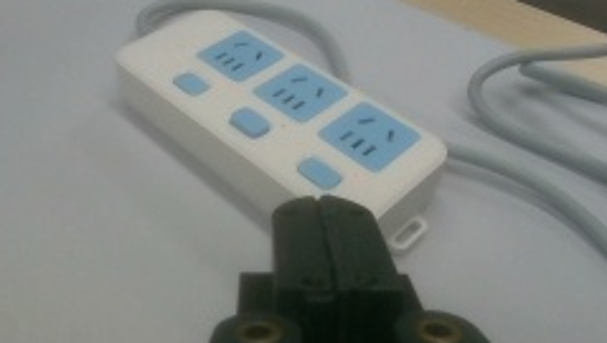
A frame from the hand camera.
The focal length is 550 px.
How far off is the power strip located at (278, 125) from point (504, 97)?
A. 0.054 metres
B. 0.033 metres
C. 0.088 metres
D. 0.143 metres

D

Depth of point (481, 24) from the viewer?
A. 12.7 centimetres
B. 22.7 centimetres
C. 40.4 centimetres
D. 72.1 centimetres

C

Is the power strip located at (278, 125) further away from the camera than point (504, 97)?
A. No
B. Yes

A

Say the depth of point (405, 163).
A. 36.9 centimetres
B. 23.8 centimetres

B

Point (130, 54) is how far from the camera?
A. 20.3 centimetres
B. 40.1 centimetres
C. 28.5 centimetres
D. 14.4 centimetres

C

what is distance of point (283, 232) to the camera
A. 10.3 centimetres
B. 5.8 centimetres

A

